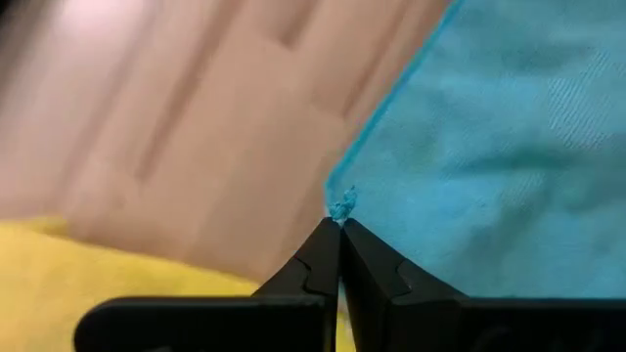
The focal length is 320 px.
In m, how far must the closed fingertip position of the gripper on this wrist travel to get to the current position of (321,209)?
0.066

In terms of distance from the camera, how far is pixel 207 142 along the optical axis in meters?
0.185

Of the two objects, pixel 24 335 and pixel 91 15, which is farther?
pixel 91 15

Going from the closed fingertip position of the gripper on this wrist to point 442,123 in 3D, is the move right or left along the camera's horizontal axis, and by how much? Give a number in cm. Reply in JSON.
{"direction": "right", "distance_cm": 5.7}

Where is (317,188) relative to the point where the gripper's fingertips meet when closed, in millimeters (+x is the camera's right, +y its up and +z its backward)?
(-9, 14, -67)

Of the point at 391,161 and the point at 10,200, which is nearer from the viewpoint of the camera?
the point at 391,161

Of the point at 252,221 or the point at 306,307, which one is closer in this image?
the point at 306,307

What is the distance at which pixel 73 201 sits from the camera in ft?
0.629

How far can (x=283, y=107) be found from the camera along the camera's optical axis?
0.596 ft

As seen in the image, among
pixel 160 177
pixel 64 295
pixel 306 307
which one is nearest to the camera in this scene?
pixel 306 307

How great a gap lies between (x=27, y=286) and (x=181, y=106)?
0.118 meters

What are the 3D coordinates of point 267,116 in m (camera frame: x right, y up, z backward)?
(-0.028, 0.036, -0.182)

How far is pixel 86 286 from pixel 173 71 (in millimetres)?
125

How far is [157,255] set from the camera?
0.602ft

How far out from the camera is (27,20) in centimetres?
20.4

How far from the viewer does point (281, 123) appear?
0.181 meters

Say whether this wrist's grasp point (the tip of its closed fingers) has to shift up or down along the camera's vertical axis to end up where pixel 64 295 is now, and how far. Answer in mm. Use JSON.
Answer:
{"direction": "down", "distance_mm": 34}

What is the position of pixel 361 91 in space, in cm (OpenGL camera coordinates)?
(2.6, 4.9, -17.7)

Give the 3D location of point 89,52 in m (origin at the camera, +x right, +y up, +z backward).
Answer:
(-0.143, 0.080, -0.197)

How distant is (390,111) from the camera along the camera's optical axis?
17.2 cm

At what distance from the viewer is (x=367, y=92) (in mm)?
177

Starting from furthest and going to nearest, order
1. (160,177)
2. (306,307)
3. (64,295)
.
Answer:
1. (160,177)
2. (64,295)
3. (306,307)

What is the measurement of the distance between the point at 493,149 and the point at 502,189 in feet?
0.069

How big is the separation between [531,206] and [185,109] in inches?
7.76

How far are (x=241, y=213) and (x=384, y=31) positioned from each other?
131 millimetres

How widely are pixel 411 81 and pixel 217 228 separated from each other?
13.5 centimetres

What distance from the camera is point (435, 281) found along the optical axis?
0.064m
